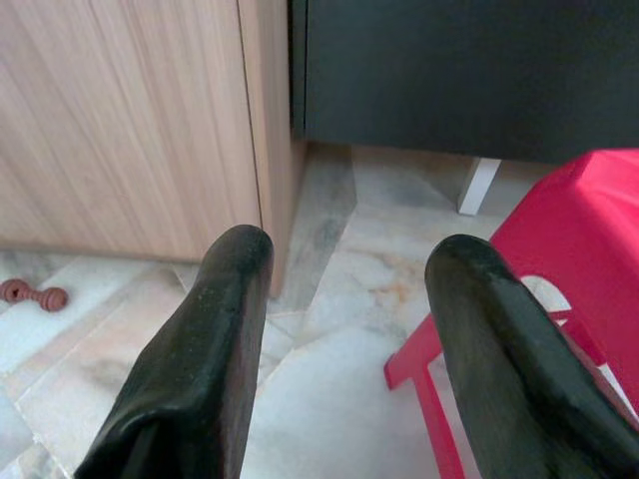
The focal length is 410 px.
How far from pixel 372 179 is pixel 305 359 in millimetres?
466

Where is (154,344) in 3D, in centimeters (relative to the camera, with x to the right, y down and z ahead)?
(-2.6, 1.6, 6.3)

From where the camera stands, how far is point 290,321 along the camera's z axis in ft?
2.274

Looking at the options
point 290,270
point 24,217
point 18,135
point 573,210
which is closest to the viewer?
point 573,210

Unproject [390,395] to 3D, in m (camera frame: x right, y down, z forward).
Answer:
(0.105, 0.238, 0.621)

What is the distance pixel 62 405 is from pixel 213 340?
0.675m

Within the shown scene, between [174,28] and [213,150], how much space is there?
0.449ft

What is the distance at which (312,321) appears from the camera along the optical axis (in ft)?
2.283

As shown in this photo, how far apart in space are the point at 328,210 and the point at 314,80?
0.343 meters

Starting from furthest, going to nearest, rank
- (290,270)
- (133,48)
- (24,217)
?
(290,270)
(24,217)
(133,48)

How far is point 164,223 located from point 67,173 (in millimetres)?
134

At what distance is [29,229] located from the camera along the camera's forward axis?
625mm

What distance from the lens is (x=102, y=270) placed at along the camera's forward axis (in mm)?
736

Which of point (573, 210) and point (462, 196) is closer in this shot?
point (573, 210)

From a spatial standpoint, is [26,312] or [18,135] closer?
[18,135]

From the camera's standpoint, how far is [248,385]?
0.246 feet

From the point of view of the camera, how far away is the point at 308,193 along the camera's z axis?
2.952 feet

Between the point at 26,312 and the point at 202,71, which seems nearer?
the point at 202,71

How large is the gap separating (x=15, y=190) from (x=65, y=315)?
23.0 centimetres

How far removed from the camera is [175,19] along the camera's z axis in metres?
0.357

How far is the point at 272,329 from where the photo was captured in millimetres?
683

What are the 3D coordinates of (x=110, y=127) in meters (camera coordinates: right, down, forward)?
(-0.239, -0.127, 0.457)

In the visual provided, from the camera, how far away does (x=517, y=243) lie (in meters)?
0.324
